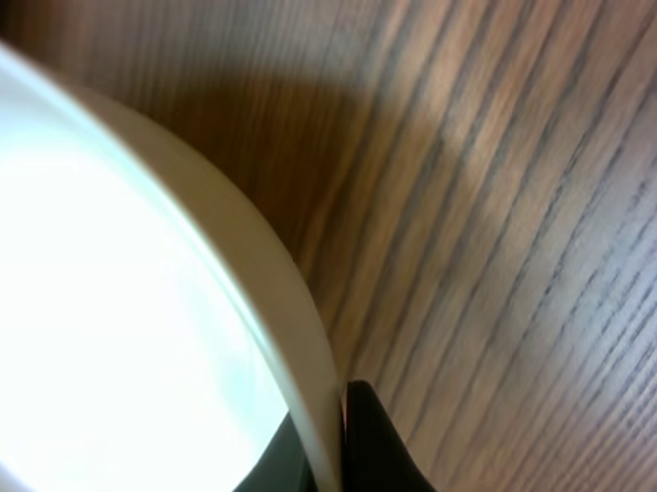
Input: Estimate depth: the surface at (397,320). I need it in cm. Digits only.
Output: 14.5
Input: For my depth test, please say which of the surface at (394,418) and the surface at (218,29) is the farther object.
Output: surface at (394,418)
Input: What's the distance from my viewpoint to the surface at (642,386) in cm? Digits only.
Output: 13.4
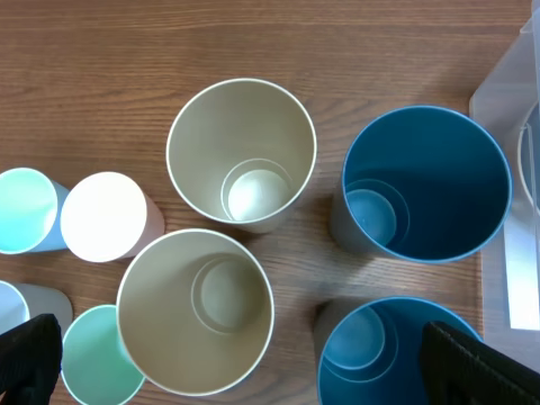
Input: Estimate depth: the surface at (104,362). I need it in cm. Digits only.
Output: 30.8
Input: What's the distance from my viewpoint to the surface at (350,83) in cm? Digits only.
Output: 40.0
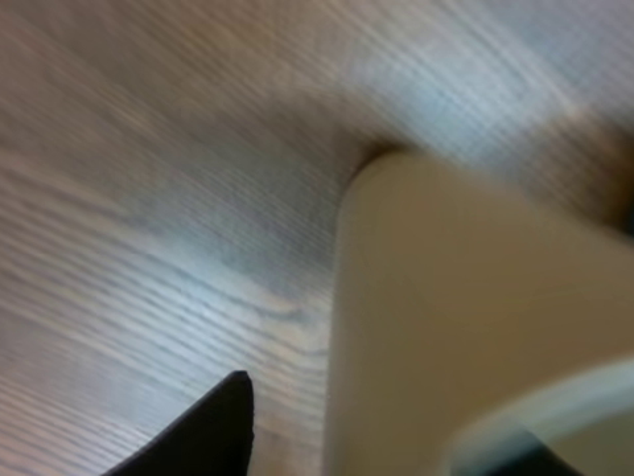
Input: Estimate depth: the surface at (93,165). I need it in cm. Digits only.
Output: 19.8
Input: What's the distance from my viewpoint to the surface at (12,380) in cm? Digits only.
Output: 24.2
